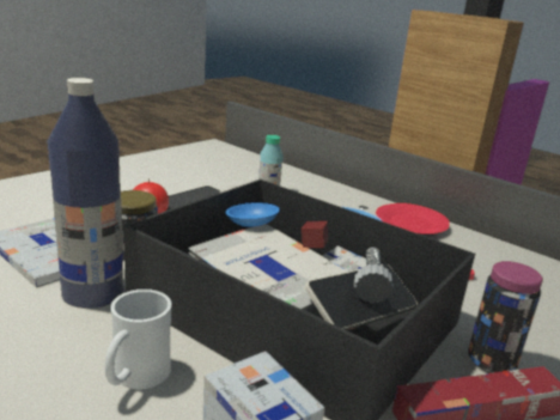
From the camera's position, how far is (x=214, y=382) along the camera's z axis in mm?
536

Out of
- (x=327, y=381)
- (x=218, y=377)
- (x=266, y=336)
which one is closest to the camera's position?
(x=218, y=377)

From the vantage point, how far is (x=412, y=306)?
720mm

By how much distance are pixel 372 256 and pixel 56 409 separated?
0.421 metres

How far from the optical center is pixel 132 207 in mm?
864

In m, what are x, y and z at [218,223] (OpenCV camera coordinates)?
(-0.104, 0.022, 0.907)

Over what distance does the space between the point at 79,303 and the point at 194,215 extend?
211 millimetres

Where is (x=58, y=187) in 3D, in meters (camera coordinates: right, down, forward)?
(-0.286, -0.029, 0.702)

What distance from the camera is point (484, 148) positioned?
2.299m

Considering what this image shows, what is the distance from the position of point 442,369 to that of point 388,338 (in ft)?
0.643

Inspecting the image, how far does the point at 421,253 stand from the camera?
80.8 cm

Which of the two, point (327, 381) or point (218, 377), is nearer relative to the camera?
point (218, 377)

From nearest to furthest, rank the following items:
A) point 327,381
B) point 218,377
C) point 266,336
point 218,377
point 327,381
point 266,336

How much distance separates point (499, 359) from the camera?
68.6 centimetres

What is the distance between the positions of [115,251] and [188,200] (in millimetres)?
392

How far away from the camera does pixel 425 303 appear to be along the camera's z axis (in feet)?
2.045

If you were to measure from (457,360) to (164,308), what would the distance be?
398 mm

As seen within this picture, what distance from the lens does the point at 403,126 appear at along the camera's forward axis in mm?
2445

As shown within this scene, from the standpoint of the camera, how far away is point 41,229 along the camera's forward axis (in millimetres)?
945

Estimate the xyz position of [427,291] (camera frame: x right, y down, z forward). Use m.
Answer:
(0.228, 0.125, 0.819)

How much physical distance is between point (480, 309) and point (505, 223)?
51.0 cm
